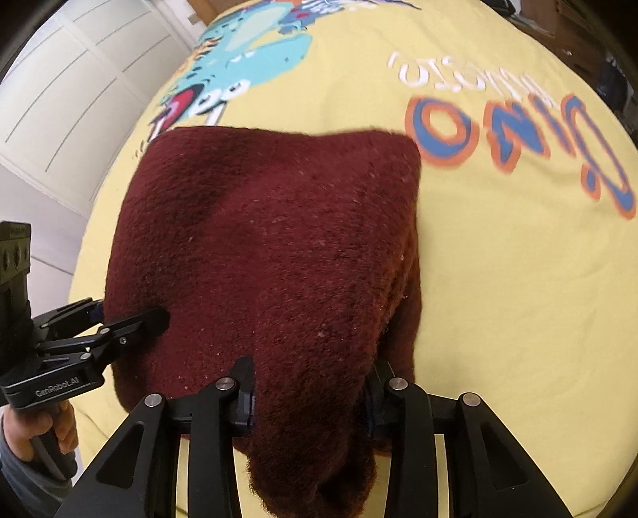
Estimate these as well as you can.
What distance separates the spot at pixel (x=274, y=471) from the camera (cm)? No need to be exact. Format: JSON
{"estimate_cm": 7}
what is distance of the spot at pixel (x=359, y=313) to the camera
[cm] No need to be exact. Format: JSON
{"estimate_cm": 9}
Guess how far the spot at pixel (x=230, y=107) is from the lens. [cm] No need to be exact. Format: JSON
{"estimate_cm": 33}
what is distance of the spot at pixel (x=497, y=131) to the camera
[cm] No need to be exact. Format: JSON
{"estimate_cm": 17}
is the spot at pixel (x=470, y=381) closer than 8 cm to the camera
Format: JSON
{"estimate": false}
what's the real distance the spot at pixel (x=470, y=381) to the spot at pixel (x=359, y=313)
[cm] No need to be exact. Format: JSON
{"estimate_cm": 12}
